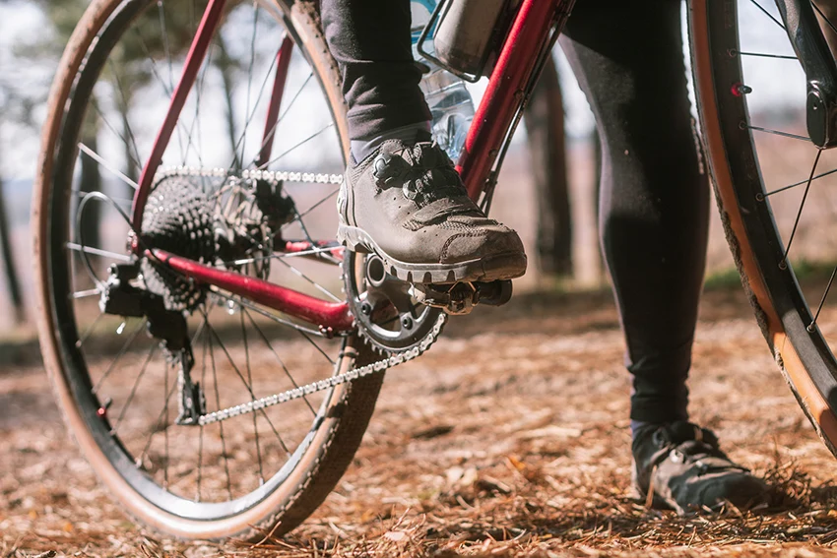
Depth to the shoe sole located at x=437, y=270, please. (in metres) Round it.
1.36
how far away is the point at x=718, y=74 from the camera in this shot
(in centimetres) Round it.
145
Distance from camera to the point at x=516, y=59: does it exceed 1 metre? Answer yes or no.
Yes
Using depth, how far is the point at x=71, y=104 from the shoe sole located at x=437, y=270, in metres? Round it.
0.88
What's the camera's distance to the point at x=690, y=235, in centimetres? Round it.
166
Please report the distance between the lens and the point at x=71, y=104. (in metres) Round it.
1.98
